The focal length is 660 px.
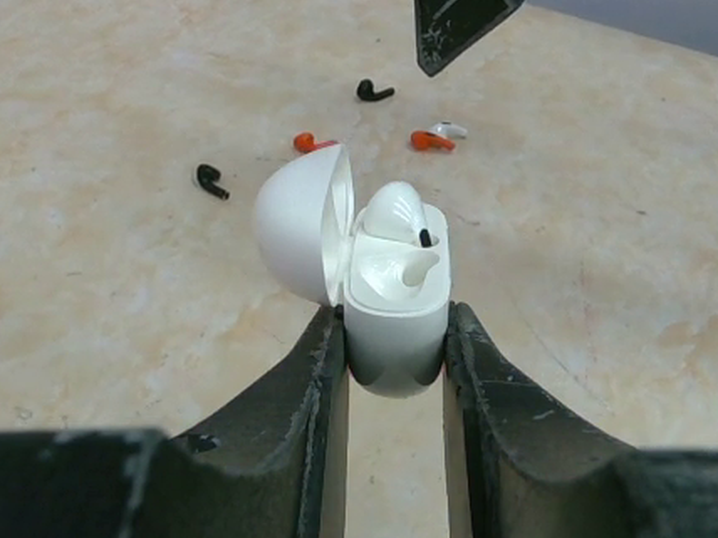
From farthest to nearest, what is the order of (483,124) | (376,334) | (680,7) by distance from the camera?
(680,7)
(483,124)
(376,334)

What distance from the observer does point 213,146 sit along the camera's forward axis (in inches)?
18.72

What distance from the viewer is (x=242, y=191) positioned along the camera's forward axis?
0.441 m

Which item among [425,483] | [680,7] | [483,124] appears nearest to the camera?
[425,483]

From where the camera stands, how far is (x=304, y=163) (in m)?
0.133

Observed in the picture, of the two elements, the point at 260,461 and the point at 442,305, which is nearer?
the point at 260,461

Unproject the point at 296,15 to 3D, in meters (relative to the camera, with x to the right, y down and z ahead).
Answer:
(-0.061, -0.246, 0.627)

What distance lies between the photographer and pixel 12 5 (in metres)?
0.621

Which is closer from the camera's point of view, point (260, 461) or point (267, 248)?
point (260, 461)

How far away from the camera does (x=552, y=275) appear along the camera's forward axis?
0.395 m

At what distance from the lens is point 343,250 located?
0.129 metres

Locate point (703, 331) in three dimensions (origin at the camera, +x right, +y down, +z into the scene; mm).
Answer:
(199, 36, 369)

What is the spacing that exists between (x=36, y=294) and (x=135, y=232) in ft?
0.218

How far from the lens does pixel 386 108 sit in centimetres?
51.8

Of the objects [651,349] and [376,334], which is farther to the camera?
[651,349]

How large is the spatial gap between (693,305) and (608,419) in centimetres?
10.7

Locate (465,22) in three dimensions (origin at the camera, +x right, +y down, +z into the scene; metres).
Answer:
(0.056, -0.129, 0.335)

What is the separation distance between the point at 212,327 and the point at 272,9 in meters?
0.398

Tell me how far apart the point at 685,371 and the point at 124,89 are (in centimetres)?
45.0

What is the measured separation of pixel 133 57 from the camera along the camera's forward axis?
0.559 meters

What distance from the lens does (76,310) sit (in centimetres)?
36.7

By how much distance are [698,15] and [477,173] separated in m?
0.389
